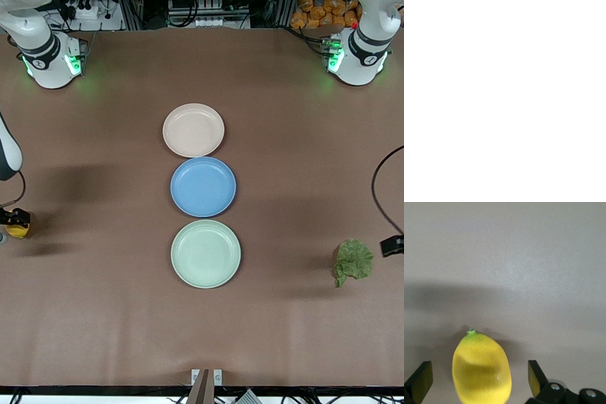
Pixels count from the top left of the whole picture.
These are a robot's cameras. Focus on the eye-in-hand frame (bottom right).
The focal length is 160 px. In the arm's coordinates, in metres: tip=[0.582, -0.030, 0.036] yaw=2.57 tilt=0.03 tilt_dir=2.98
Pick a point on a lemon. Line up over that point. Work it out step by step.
Lemon: pixel (481, 370)
Spot straight below the gripper: (480, 362)
Offset right in the picture: about 0.001 m
Offset up in the picture: about 0.000 m
Picture right, in the arm's axes = (cos(yaw), sin(yaw)) = (cos(2.57), sin(2.57)) = (-0.841, 0.541)
Picture up, in the arm's axes = (-sin(yaw), cos(yaw)) = (-0.541, -0.841)
Move = offset right * picture right + offset up * picture up = 0.001 * (-0.841, 0.541) + 0.000 * (-0.541, -0.841) = (-0.001, 0.001) m
Target = tip + move = (0.582, -0.030) + (-0.001, 0.001) = (0.581, -0.029) m
Distance to move = sqrt((-0.001)^2 + 0.001^2) = 0.001 m
Lined up before moving (within 0.02 m)? 0.001 < 0.02, so yes
